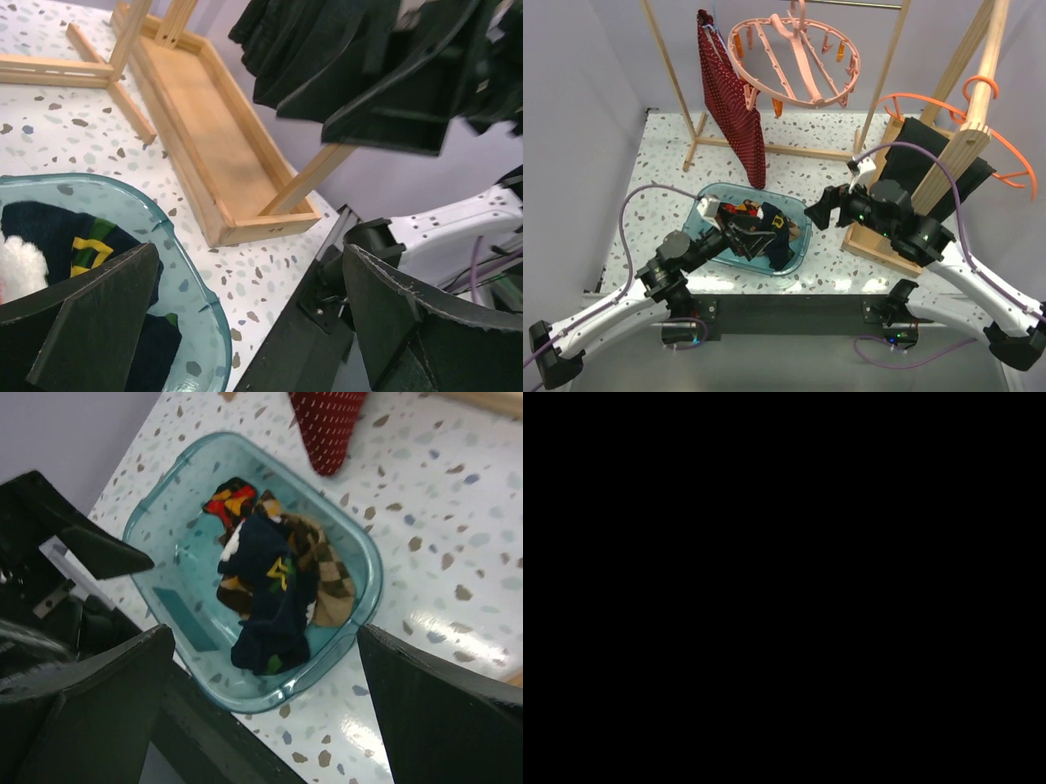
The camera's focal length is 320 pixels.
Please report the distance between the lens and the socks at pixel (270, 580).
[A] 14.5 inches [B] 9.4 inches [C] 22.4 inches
A
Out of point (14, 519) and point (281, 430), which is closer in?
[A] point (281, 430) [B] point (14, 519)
B
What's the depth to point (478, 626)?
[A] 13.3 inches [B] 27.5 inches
A
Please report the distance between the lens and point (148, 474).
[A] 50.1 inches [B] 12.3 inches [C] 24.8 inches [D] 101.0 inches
C
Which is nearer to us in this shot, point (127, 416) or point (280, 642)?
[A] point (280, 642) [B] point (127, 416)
A
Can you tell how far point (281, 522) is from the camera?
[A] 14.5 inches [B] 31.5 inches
A
